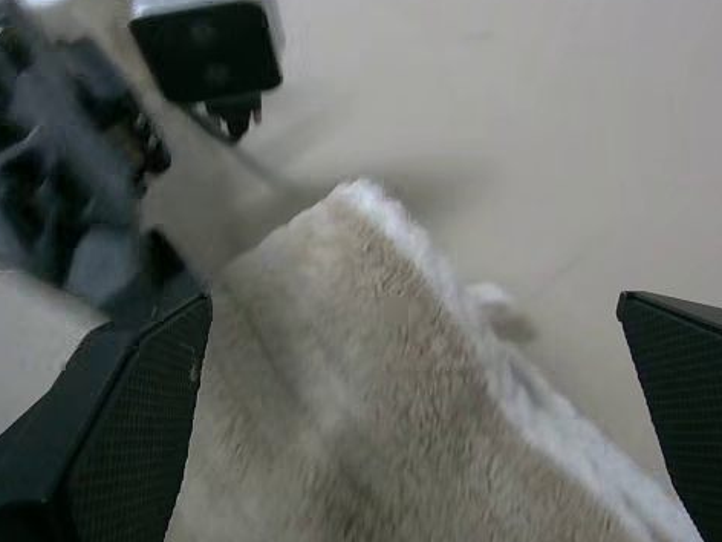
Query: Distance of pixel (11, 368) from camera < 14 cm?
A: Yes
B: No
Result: B
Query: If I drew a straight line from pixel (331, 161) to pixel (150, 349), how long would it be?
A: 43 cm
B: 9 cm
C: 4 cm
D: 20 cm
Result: D
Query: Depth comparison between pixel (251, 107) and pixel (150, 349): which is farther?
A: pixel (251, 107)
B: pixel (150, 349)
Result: A
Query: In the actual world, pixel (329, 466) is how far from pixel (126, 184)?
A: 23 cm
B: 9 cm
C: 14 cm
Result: B
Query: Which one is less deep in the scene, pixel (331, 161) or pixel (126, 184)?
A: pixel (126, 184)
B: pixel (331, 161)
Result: A
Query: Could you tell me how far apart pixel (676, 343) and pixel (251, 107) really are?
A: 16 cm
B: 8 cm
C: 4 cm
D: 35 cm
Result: A
